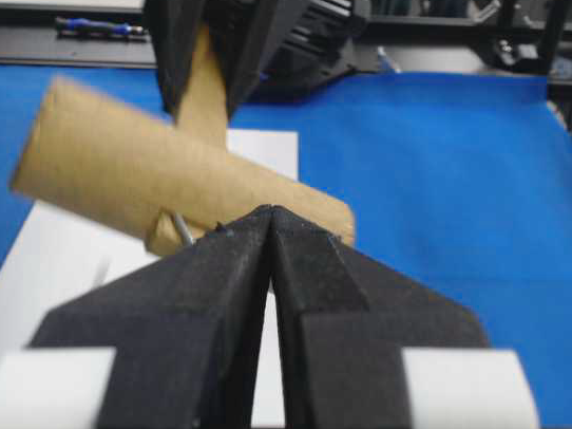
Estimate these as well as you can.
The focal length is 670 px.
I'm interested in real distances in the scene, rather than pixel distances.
A straight line from the spot at pixel (559, 207) to the spot at pixel (495, 188) would be 5.7 cm long.
The segment joining the spot at pixel (542, 228) and the spot at pixel (263, 23) has a length of 38.2 cm.
Looking through the camera, the spot at pixel (344, 303) is about 8.8 cm away.
In camera coordinates, the spot at pixel (495, 188) has a depth of 61.9 cm.
